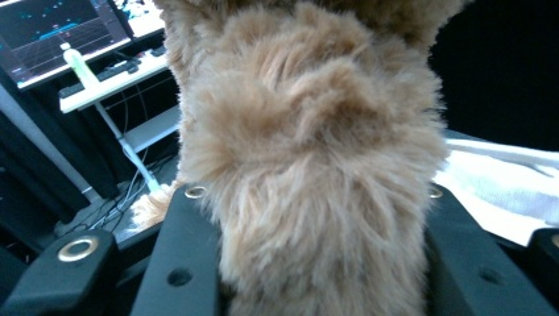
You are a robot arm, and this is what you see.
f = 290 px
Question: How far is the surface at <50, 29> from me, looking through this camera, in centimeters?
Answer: 142.2 centimeters.

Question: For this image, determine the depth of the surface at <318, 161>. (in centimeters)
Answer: 6.4 centimeters.

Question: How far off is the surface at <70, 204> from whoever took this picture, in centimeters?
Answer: 184.0 centimeters.

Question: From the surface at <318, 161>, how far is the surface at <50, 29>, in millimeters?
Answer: 1894 millimeters.

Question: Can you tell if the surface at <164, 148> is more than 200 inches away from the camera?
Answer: No.

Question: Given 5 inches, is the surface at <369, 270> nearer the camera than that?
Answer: Yes.

